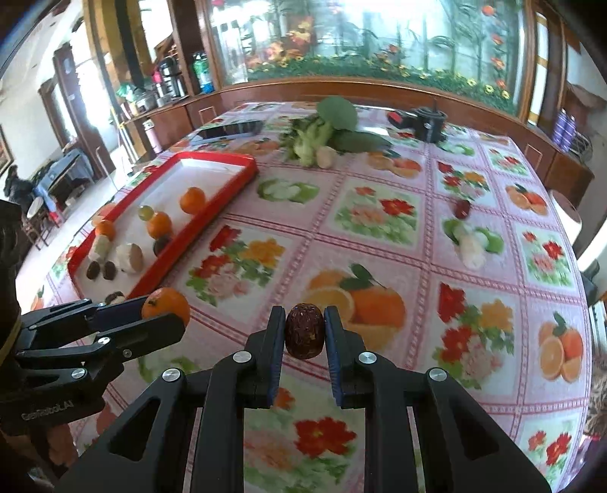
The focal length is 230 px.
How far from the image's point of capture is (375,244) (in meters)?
0.225

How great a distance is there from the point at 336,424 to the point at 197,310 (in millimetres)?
155

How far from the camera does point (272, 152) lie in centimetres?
37.4

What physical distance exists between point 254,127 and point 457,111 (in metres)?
1.039

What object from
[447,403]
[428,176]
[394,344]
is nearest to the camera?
[447,403]

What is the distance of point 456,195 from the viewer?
264 mm

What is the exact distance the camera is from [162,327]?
0.105m

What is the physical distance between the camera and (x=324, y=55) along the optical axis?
2.995 ft

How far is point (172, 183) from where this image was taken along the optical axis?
1.152 ft

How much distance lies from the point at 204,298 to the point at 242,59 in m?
1.472

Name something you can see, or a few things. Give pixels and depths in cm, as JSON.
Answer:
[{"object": "tray", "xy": [224, 197], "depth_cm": 27.1}, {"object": "dark brown date", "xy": [304, 336], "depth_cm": 10.6}]

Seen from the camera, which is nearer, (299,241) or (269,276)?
(269,276)

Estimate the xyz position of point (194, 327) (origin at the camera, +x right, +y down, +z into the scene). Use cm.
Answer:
(-9.6, 6.7, 18.7)

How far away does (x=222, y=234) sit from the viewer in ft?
0.845

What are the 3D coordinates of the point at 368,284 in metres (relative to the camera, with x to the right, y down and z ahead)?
(0.059, 0.028, 0.199)

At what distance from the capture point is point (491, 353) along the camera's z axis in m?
0.137

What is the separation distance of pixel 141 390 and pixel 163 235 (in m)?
0.181

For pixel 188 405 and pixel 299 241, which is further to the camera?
pixel 299 241
